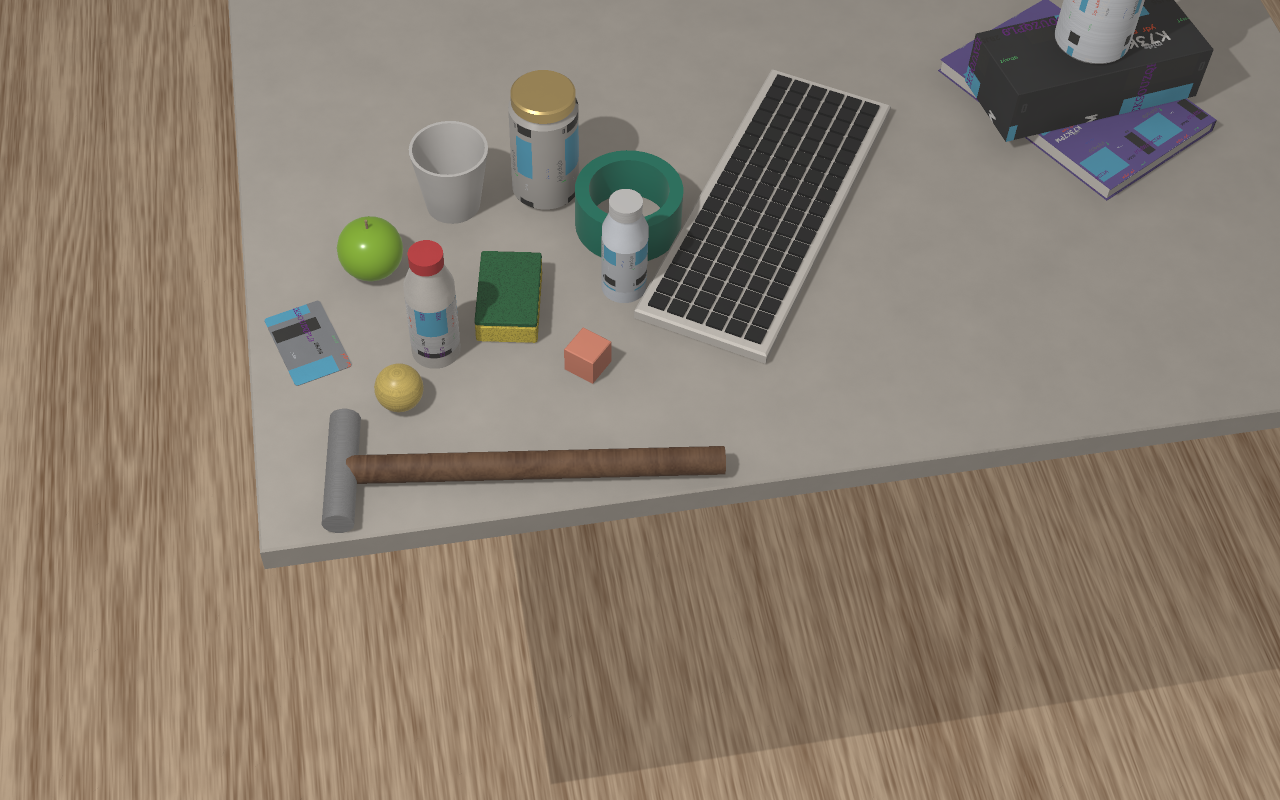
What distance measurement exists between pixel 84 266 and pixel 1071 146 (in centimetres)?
167.5

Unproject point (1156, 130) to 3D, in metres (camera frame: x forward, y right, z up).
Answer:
(1.722, 0.521, 0.272)

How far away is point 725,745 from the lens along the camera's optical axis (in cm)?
226.1

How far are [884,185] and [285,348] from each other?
0.603m

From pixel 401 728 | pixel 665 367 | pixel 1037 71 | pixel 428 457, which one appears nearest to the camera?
pixel 428 457

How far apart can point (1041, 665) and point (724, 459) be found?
3.468ft

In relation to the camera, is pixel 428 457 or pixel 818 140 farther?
pixel 818 140

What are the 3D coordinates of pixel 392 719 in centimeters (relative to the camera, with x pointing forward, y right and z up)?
(227.2, -32.9, -42.5)

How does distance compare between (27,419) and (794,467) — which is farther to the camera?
(27,419)

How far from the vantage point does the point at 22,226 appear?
2783 mm

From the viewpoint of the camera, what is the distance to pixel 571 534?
96.58 inches

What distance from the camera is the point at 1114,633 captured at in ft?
7.800

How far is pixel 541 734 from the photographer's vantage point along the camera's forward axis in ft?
7.428

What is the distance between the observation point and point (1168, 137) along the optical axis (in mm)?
1716

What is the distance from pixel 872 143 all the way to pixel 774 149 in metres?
0.100

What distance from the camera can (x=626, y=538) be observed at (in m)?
2.451

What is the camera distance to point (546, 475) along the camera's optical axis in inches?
57.18
